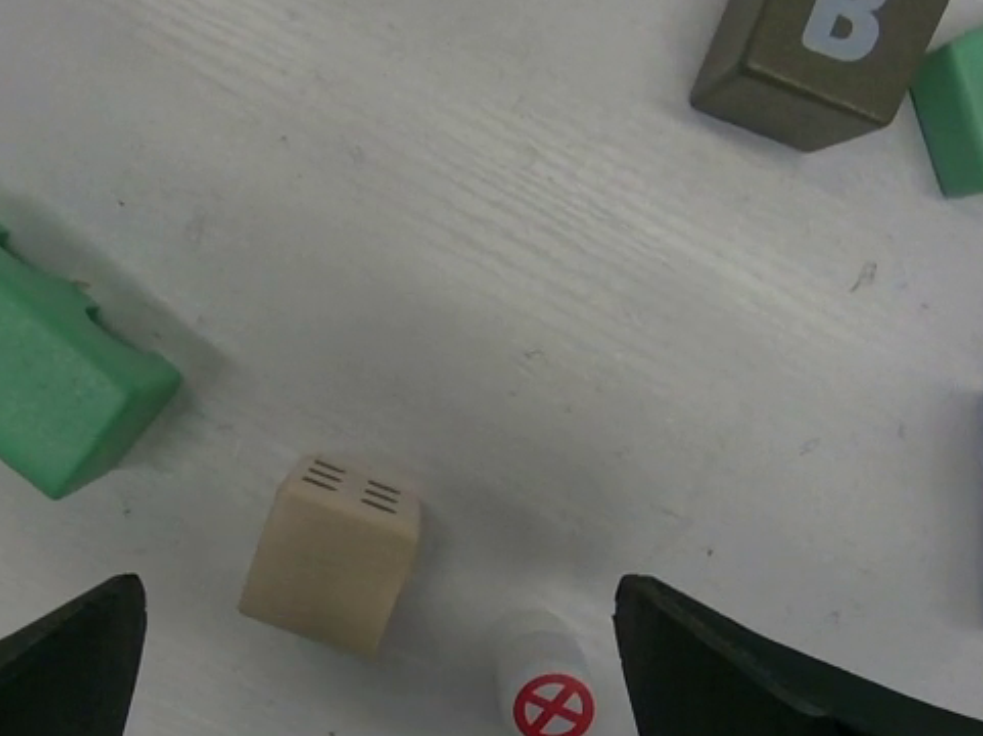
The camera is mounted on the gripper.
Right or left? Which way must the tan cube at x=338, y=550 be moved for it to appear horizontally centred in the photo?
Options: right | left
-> right
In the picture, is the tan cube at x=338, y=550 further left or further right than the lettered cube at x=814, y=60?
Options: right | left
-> left
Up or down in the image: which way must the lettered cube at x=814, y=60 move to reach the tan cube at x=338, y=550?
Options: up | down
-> down
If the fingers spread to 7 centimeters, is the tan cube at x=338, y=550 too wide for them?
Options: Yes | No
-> No
